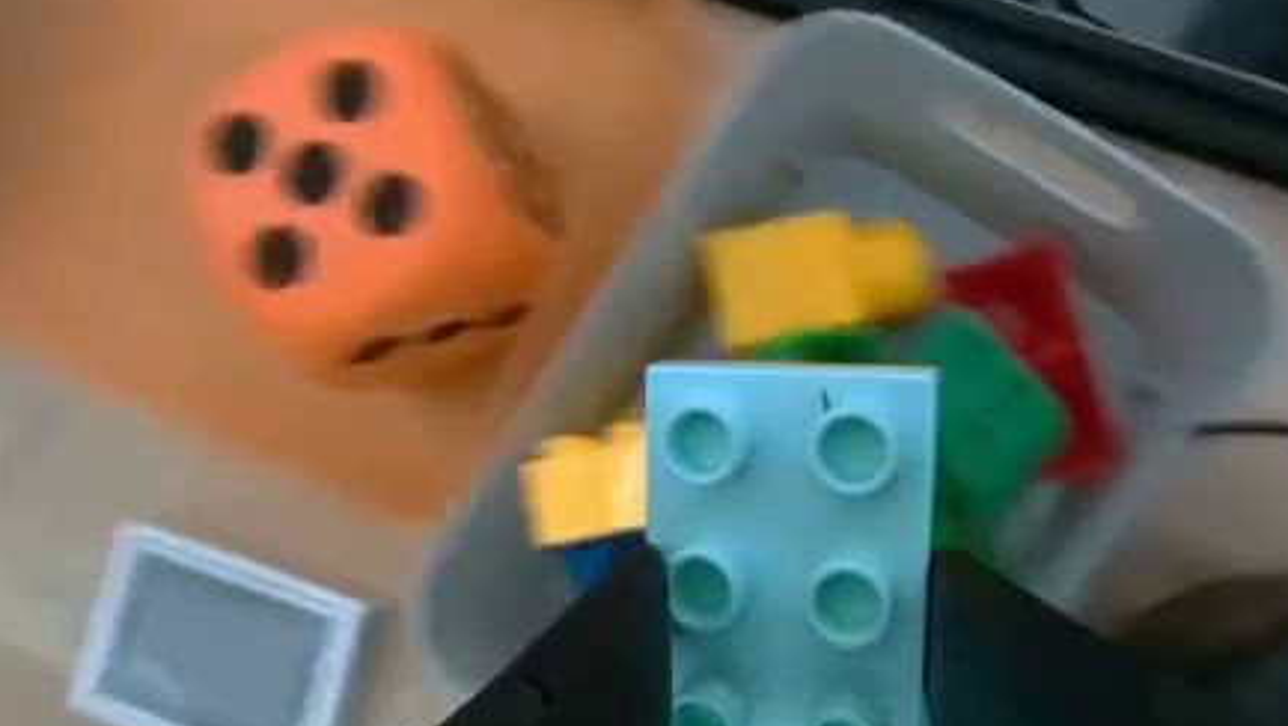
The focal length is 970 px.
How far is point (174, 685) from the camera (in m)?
0.314
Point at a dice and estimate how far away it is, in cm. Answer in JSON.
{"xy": [367, 180], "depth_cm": 24.4}
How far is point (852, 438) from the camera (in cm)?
10.1
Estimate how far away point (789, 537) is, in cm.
10.3
